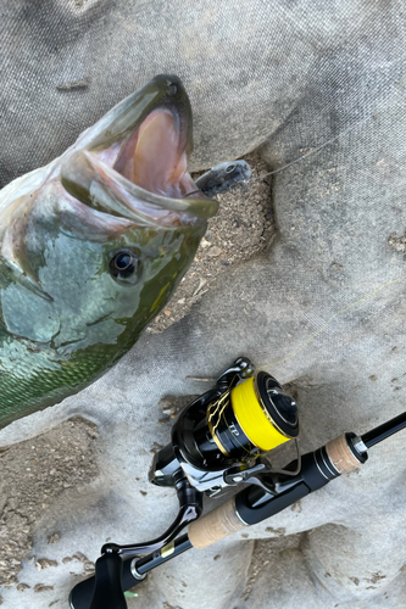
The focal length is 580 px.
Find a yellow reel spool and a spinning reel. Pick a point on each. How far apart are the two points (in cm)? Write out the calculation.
Yellow reel spool: at (255, 418), depth ≈ 36.1 cm
Spinning reel: at (228, 432), depth ≈ 37.3 cm
Offset in the image plane ≈ 2.0 cm
Depth offset = 37.3 − 36.1 = 1.2 cm
Total distance = √(offset in the image plane² + depth offset²) = √(2.0² + 1.2²) = 2.3 cm
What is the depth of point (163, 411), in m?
0.434
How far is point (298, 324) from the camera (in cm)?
40.3
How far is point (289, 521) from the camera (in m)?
0.488
